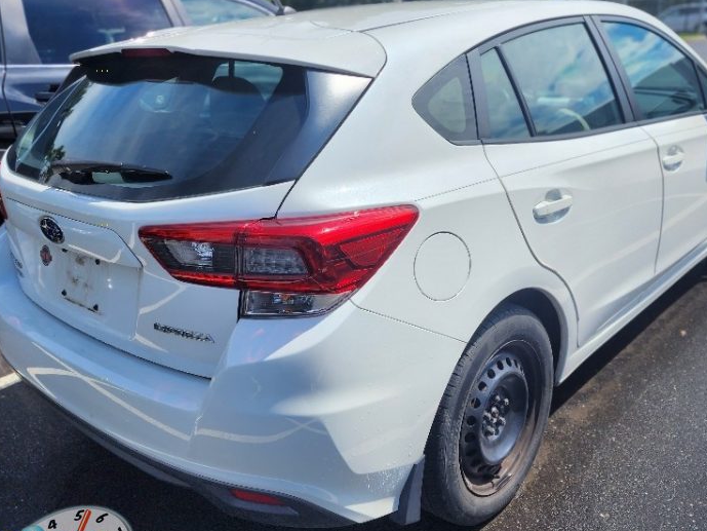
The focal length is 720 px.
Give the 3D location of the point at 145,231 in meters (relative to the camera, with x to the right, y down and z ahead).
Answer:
(-0.54, -0.09, 1.91)

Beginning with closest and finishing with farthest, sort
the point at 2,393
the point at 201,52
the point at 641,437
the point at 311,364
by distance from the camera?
the point at 311,364 → the point at 201,52 → the point at 641,437 → the point at 2,393

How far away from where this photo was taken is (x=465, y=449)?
90.3 inches

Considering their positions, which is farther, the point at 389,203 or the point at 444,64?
the point at 444,64

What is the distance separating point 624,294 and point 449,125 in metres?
1.31

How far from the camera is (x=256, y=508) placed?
1928 mm

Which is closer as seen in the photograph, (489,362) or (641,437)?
(489,362)

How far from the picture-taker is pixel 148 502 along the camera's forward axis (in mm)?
2647

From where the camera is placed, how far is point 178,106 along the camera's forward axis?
2154 millimetres

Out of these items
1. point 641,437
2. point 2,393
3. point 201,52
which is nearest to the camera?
point 201,52

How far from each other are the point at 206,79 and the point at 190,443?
41.2 inches

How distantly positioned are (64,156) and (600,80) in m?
2.15

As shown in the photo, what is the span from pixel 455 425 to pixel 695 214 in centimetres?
218

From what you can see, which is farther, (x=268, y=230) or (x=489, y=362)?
(x=489, y=362)

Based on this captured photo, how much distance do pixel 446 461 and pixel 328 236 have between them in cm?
81

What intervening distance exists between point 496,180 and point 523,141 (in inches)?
12.5

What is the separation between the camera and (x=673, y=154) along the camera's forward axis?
127 inches

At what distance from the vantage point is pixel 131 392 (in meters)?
2.01

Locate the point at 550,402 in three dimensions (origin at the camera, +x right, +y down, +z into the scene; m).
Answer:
(0.72, 0.50, 2.65)

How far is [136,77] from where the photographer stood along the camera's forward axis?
2355 millimetres

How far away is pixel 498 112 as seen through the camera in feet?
7.83

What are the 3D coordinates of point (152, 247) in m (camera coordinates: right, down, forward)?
(-0.52, -0.05, 1.91)

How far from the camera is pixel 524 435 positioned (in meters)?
2.56
